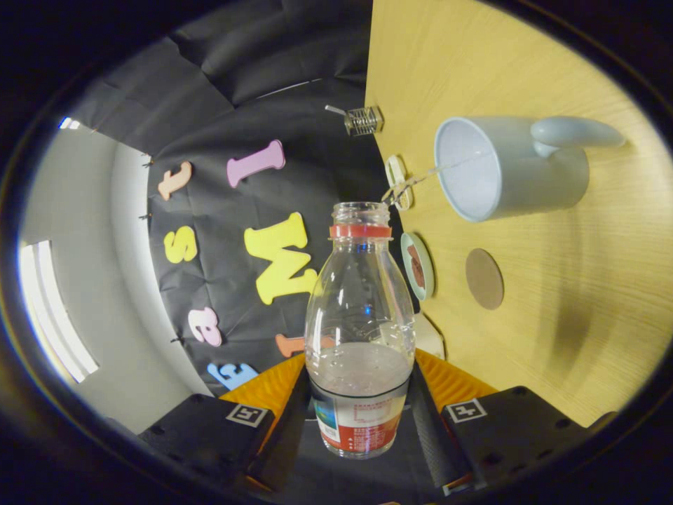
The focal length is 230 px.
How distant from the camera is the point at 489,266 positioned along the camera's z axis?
263 mm

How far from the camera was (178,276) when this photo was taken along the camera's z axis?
3.201 ft

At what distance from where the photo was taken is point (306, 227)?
85.7 cm

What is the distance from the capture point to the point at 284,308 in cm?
88.8

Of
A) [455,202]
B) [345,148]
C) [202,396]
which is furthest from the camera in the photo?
[345,148]

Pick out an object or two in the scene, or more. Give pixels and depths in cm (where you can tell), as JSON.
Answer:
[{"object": "cup", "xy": [504, 168], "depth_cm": 9.1}, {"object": "small saucer-like dish", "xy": [418, 266]}, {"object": "bottle", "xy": [359, 330], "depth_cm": 9.3}, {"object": "tabletop", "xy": [574, 280]}, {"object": "round brown coaster", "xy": [484, 278], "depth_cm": 28.4}, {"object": "small glass jar", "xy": [363, 120]}]

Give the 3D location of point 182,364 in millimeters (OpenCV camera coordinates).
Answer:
(-1039, 809, 1073)

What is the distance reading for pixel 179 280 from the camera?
3.207ft

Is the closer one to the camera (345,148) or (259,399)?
(259,399)

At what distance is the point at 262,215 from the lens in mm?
888

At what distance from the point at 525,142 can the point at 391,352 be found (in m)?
0.156

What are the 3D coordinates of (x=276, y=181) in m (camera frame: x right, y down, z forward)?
(-0.247, -0.329, 0.869)

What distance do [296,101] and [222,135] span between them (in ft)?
1.298

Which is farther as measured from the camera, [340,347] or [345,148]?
[345,148]

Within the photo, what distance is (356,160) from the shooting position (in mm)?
815

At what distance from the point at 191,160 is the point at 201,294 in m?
0.767

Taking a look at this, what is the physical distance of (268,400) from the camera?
77mm

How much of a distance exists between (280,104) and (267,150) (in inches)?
12.08
